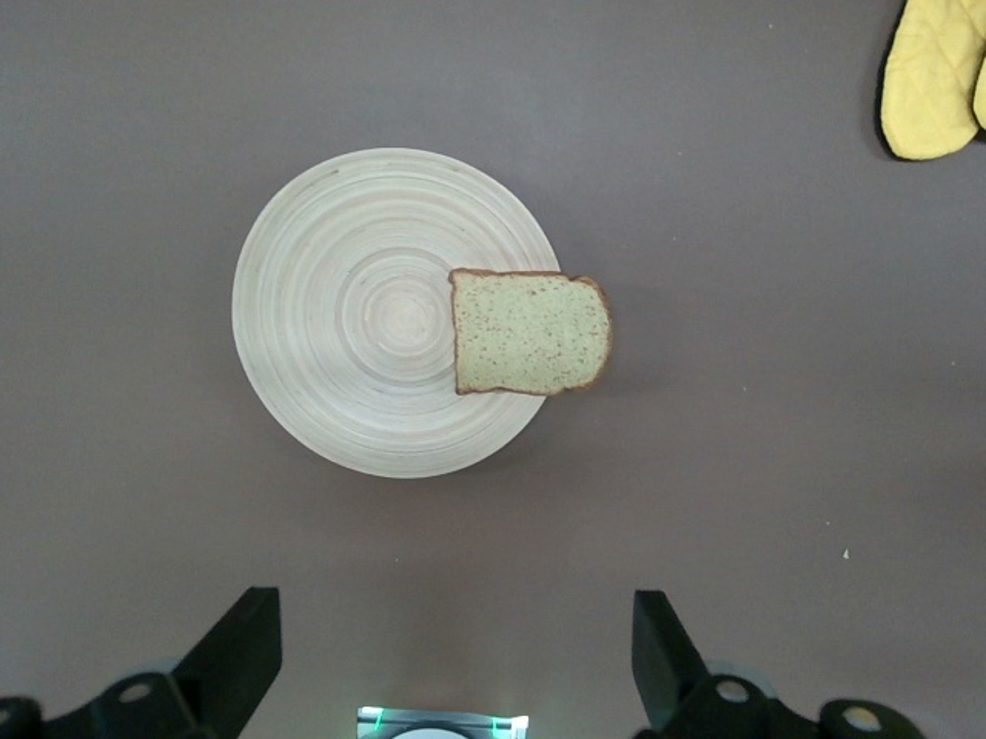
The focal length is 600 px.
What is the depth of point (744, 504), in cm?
62.0
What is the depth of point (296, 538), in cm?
61.9
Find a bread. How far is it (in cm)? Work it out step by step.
Position in the image: (532, 330)
Opposite edges: (455, 332), (610, 332)
Span in pixels = 610 - 455 = 155 px
Physical span ~ 13.8 cm
Distance from the camera = focal length * physical span / span in pixels = 600 * 13.8 / 155 = 53.4 cm
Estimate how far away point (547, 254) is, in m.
0.518
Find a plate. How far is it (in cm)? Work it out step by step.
Position in the image: (344, 331)
Opposite edges: (373, 473), (410, 149)
Span in pixels = sqrt((410 - 373)**2 + (473 - 149)**2) = 326 px
Physical span ~ 29.4 cm
Distance from the camera = focal length * physical span / span in pixels = 600 * 29.4 / 326 = 54.1 cm
